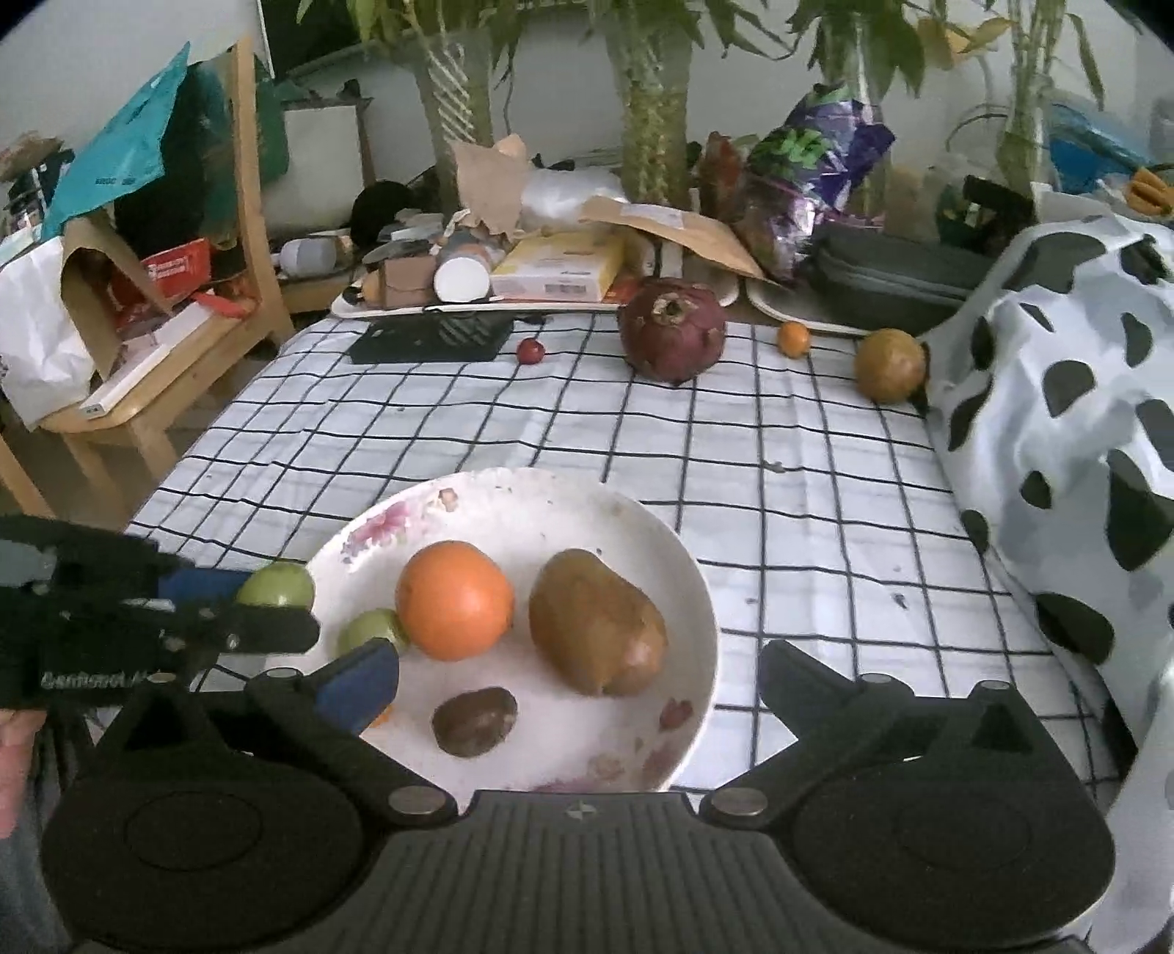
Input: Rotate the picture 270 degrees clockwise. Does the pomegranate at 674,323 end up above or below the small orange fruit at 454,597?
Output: above
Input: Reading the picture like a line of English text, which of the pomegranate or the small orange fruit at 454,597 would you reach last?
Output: the pomegranate
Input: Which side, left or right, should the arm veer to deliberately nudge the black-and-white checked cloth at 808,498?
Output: right
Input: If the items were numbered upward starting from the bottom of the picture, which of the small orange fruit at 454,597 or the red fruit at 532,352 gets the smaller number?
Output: the small orange fruit
